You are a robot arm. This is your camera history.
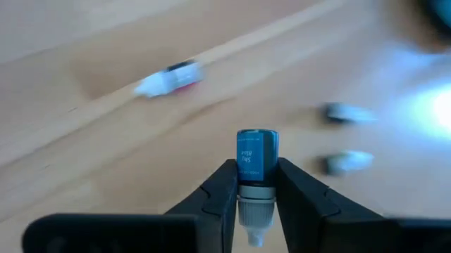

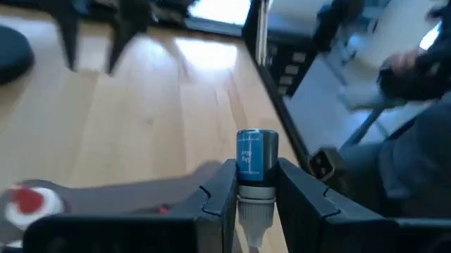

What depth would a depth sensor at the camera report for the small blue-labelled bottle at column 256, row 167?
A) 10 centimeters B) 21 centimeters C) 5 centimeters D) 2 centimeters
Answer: A
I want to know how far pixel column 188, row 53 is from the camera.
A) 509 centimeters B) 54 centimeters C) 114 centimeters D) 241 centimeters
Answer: B
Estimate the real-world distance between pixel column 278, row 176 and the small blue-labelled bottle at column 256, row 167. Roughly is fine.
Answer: 1 centimeter.
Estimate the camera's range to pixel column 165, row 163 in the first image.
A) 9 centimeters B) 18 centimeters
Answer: B
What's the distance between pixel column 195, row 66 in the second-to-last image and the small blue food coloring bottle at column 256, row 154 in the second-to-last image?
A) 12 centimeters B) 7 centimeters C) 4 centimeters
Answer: A
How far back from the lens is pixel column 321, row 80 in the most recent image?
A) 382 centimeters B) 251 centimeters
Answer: B
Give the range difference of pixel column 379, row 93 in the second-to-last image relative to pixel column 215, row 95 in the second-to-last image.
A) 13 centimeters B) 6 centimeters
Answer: B
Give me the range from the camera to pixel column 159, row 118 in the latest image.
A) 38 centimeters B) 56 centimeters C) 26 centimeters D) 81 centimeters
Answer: A
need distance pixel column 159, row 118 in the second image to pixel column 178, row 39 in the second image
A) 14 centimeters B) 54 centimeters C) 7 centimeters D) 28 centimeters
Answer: D
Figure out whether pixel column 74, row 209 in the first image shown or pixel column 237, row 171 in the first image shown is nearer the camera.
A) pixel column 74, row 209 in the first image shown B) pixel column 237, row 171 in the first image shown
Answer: B
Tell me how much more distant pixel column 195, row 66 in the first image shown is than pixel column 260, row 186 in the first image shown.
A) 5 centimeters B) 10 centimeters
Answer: B
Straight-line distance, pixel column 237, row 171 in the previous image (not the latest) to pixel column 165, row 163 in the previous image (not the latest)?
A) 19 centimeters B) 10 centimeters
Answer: B
